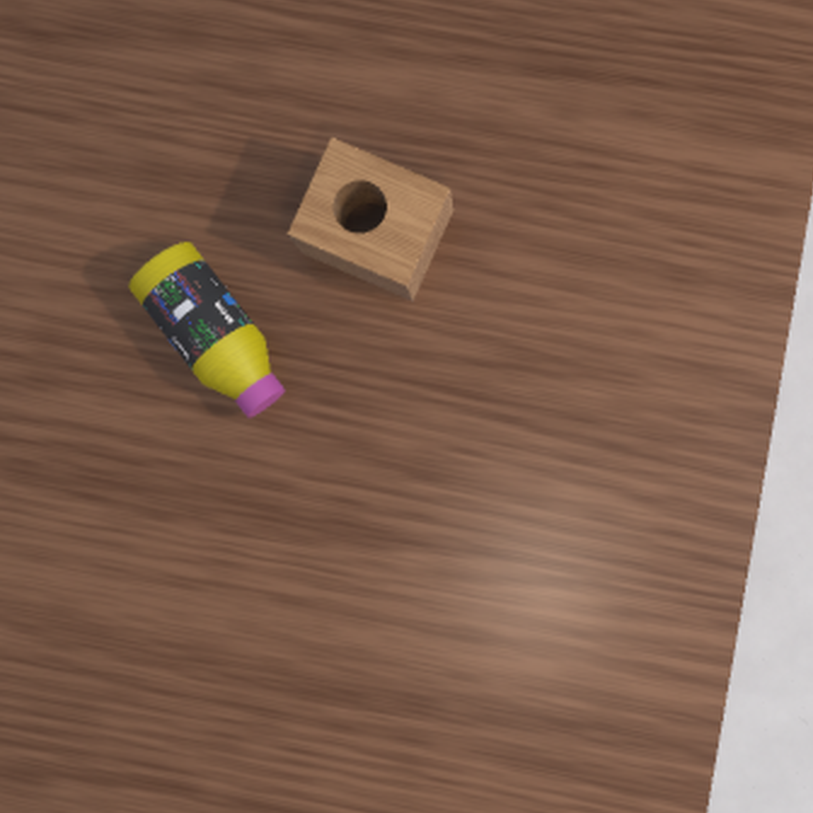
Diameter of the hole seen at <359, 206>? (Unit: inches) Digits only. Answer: 1.3
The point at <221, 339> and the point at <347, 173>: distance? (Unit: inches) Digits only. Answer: 5.2
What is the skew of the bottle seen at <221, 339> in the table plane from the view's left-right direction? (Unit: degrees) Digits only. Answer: 52
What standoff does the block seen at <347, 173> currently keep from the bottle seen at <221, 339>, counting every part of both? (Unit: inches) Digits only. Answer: 2.1
